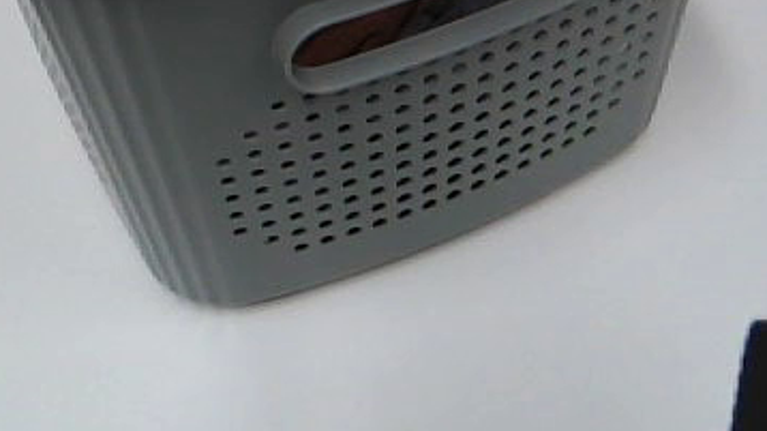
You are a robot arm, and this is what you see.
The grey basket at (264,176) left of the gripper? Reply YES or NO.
YES

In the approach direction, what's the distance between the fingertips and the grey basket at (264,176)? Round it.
about 23 centimeters

